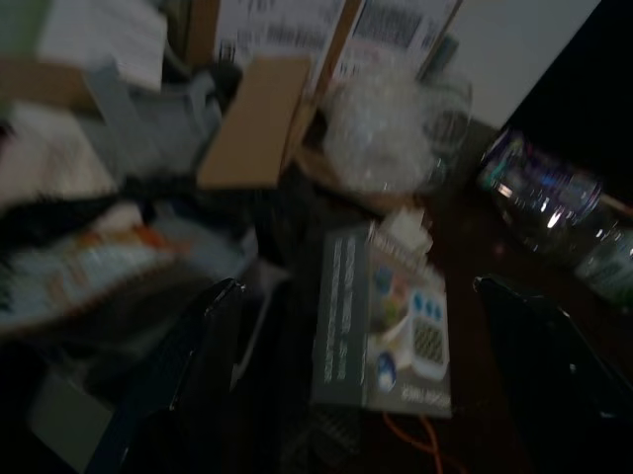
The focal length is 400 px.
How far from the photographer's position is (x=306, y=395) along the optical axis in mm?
154

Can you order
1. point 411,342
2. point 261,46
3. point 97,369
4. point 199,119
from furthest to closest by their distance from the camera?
point 261,46 → point 199,119 → point 411,342 → point 97,369

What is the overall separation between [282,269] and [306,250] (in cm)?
1.5

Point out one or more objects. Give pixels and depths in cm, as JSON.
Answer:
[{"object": "boxed white gadget", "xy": [395, 336], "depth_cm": 16.1}]

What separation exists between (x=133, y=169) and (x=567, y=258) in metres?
0.345

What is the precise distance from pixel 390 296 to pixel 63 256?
0.119m

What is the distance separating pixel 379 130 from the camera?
11.35 inches

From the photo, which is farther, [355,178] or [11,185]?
[355,178]

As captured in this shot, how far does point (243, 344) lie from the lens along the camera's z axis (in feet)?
0.517

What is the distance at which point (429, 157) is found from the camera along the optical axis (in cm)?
31.1

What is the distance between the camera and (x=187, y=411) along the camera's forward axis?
6.7 centimetres

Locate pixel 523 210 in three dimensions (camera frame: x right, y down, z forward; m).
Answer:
(0.190, -0.024, 0.378)

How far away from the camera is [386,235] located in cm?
17.8

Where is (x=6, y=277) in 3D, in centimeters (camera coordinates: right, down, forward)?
(-9.7, 1.3, 12.3)

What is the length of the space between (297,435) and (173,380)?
95mm

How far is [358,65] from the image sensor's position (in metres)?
0.378

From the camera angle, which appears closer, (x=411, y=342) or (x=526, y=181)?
(x=411, y=342)

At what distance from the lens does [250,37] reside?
32.1cm
